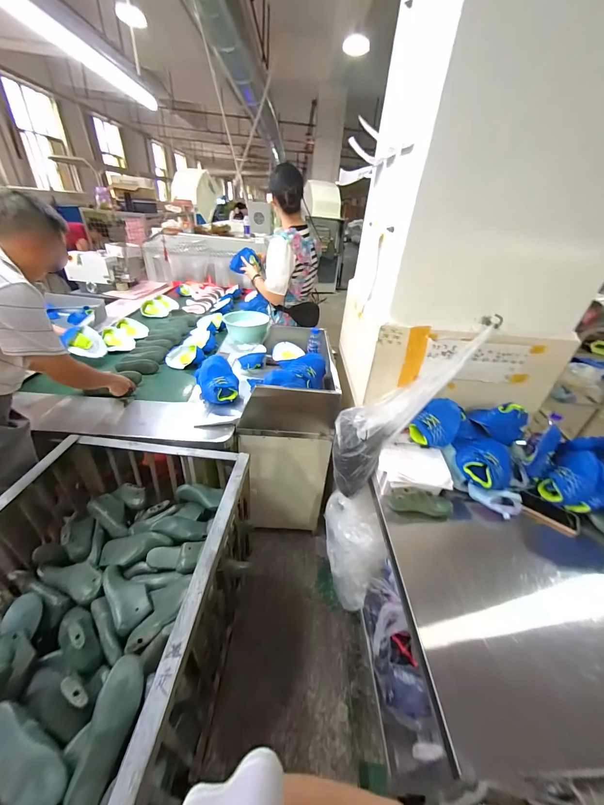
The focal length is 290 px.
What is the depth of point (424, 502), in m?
0.830
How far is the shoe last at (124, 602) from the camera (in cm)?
81.2
